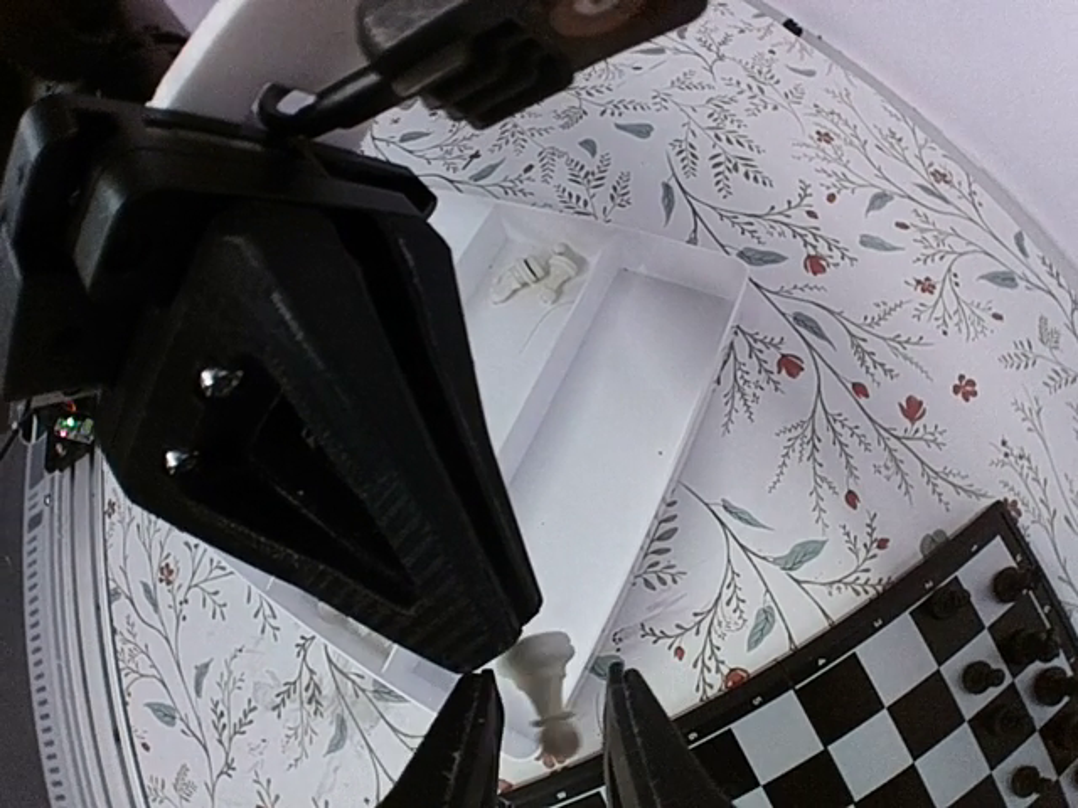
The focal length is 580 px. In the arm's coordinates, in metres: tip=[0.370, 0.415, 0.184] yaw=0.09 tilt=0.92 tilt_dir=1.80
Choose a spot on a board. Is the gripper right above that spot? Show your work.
Board: at (866, 719)
Going straight down, the gripper lands at: (617, 676)
Gap right in the picture ≈ 0.111 m
Gap up in the picture ≈ -0.034 m
Picture right, in the arm's axes = (cos(yaw), sin(yaw)) = (cos(0.09), sin(0.09)) = (0.996, 0.090)
Picture up, in the arm's axes = (-sin(yaw), cos(yaw)) = (-0.090, 0.996)
Move = gap right × picture right + gap up × picture up = 0.111 × (0.996, 0.090) + (-0.034) × (-0.090, 0.996) = (0.114, -0.024) m
New position = tip + move = (0.370, 0.415) + (0.114, -0.024) = (0.484, 0.391) m
Distance to move = √(0.114² + (-0.024)²) = 0.116 m
Lined up (within 0.02 m)? 0.116 ≥ 0.02, so no
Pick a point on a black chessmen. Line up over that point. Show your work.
Black chessmen: at (982, 677)
Going straight down, the gripper lands at: (617, 676)
Gap right in the picture ≈ 0.169 m
Gap up in the picture ≈ -0.026 m
Picture right, in the arm's axes = (cos(yaw), sin(yaw)) = (cos(0.09), sin(0.09)) = (0.996, 0.090)
Picture up, in the arm's axes = (-sin(yaw), cos(yaw)) = (-0.090, 0.996)
Move = gap right × picture right + gap up × picture up = 0.169 × (0.996, 0.090) + (-0.026) × (-0.090, 0.996) = (0.171, -0.011) m
New position = tip + move = (0.370, 0.415) + (0.171, -0.011) = (0.541, 0.404) m
Distance to move = √(0.171² + (-0.011)²) = 0.171 m
Lined up already (within 0.02 m)? 0.171 ≥ 0.02, so no
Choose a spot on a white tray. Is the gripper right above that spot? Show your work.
White tray: at (597, 379)
Going straight down, the gripper lands at: (617, 676)
Gap right in the picture ≈ -0.001 m
Gap up in the picture ≈ 0.154 m
Picture right, in the arm's axes = (cos(yaw), sin(yaw)) = (cos(0.09), sin(0.09)) = (0.996, 0.090)
Picture up, in the arm's axes = (-sin(yaw), cos(yaw)) = (-0.090, 0.996)
Move = gap right × picture right + gap up × picture up = -0.001 × (0.996, 0.090) + 0.154 × (-0.090, 0.996) = (-0.015, 0.153) m
New position = tip + move = (0.370, 0.415) + (-0.015, 0.153) = (0.355, 0.568) m
Distance to move = √((-0.015)² + 0.153²) = 0.154 m
Lined up (within 0.02 m)? 0.154 ≥ 0.02, so no
